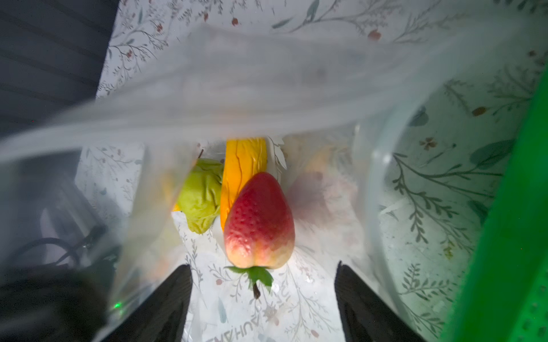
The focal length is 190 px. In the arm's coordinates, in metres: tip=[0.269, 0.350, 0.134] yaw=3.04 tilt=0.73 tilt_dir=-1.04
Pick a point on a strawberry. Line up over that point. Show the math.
Strawberry: pixel (260, 221)
Where the gripper would land: (314, 228)
Gap right in the image ≈ -0.023 m
Gap up in the image ≈ 0.018 m
Image right, in the arm's axes = (cos(yaw), sin(yaw)) = (cos(3.04), sin(3.04)) = (-0.995, 0.101)
Image up, in the arm's axes = (-sin(yaw), cos(yaw)) = (-0.101, -0.995)
Move = gap right · image right + gap up · image up = -0.023 · (-0.995, 0.101) + 0.018 · (-0.101, -0.995) = (0.021, -0.020) m
Goal = tip + move = (0.269, 0.350) + (0.021, -0.020) = (0.290, 0.330) m
Length of the move = √(0.021² + (-0.020)²) = 0.029 m
Already lined up (within 0.02 m)? 0.029 ≥ 0.02, so no
